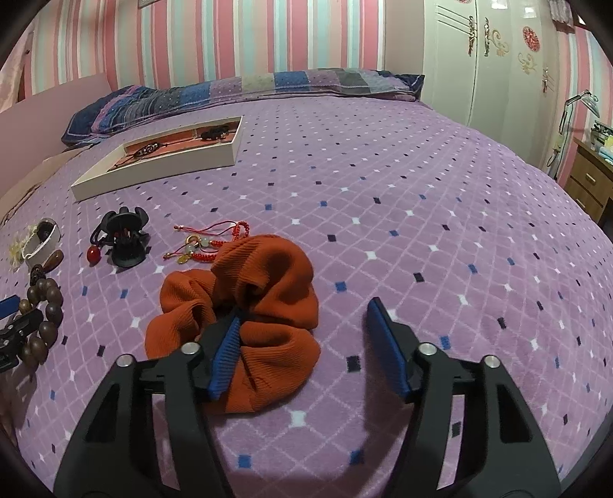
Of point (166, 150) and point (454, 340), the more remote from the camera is point (166, 150).
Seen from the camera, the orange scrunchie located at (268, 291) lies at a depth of 9.2cm.
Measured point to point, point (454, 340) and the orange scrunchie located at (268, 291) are 10.5cm apart.
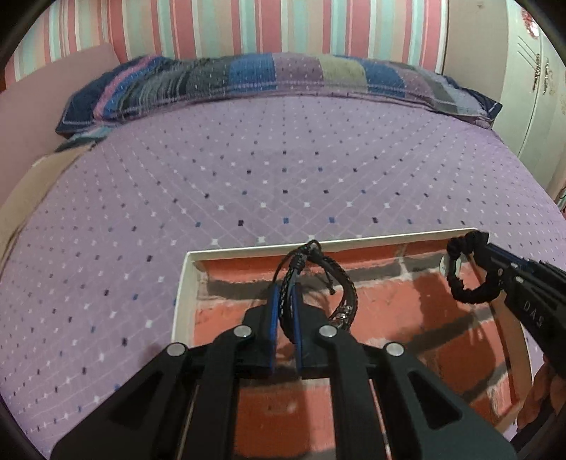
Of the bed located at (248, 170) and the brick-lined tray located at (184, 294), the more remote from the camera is the bed.
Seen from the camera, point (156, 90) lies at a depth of 60.6cm.
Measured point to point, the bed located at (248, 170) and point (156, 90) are 69.3cm apart.
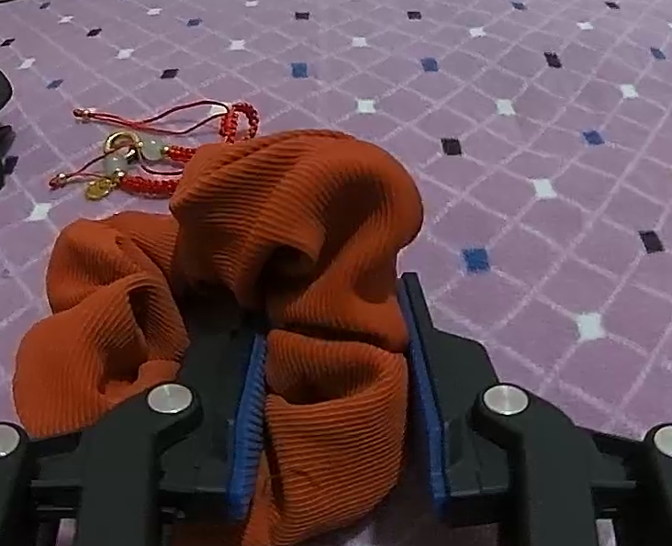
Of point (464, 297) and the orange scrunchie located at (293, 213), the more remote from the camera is point (464, 297).
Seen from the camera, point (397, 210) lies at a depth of 9.5cm.
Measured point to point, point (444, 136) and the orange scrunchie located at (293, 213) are 11.1cm apart.
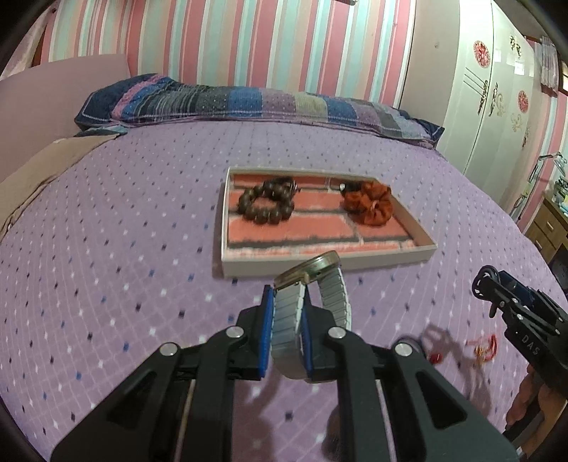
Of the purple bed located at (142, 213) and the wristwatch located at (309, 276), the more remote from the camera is the purple bed.
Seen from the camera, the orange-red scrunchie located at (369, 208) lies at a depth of 35.9cm.
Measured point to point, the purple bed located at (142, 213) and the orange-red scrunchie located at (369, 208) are 39.5cm apart.
